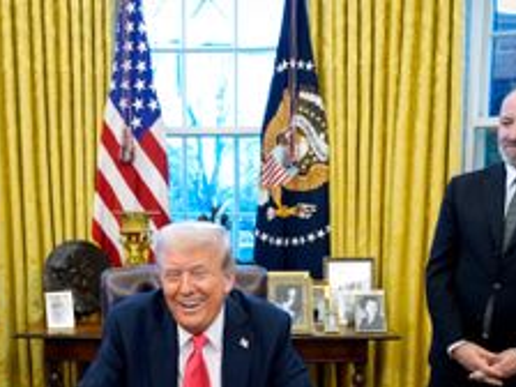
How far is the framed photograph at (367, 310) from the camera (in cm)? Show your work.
Endpoints: (370, 290), (370, 332)
Real size ≈ 19.0 cm
Size in the image = 332 - 290 = 42 px
Focal length ≈ 670 px
Distance = focal length × real size / size in the image = 670 × 19.0 / 42 = 303.1 cm
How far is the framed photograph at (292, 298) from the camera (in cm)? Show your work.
Endpoints: (294, 271), (294, 331)
Real size ≈ 28.0 cm
Size in the image = 331 - 271 = 60 px
Distance = focal length × real size / size in the image = 670 × 28.0 / 60 = 312.7 cm
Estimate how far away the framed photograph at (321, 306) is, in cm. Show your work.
Endpoints: (319, 281), (322, 331)
Real size ≈ 23.9 cm
Size in the image = √((322 - 319)² + (331 - 281)²) = 50 px
Distance = focal length × real size / size in the image = 670 × 23.9 / 50 = 320.3 cm
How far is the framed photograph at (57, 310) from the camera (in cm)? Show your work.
Endpoints: (59, 290), (59, 330)
Real size ≈ 18.7 cm
Size in the image = 330 - 290 = 40 px
Distance = focal length × real size / size in the image = 670 × 18.7 / 40 = 313.2 cm
